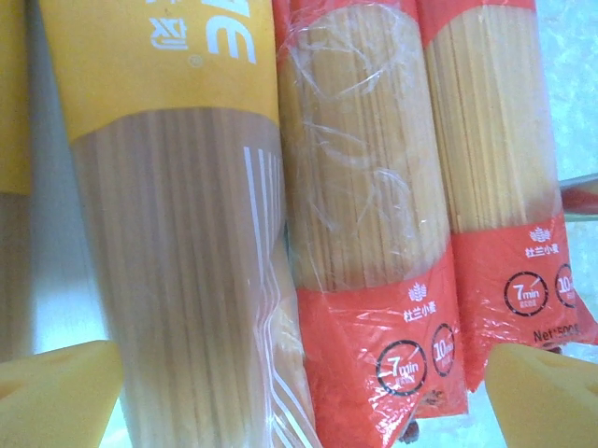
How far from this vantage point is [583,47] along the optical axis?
0.399 m

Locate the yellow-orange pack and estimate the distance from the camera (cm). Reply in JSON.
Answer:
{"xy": [177, 244], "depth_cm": 9.7}

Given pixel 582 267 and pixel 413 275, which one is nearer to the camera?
pixel 413 275

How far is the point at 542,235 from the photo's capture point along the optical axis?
174mm

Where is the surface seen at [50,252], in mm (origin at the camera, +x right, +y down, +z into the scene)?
(-82, 10, 121)

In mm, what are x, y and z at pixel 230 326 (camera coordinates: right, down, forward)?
(-19, 28, 100)

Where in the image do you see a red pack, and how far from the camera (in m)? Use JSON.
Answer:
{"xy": [374, 232], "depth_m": 0.138}

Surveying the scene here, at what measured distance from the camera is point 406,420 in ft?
0.451

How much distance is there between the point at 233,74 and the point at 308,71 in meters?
0.045

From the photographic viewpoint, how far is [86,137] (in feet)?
0.322

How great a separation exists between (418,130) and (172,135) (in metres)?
0.103

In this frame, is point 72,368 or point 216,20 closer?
point 72,368

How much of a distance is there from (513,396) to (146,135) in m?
0.109

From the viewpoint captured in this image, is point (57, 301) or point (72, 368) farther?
point (57, 301)

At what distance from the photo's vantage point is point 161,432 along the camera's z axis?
0.096 metres

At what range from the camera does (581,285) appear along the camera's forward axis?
36.6 centimetres

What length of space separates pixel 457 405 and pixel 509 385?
9.6 cm

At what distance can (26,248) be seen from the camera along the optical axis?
116 millimetres

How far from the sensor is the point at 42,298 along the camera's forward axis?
0.119m
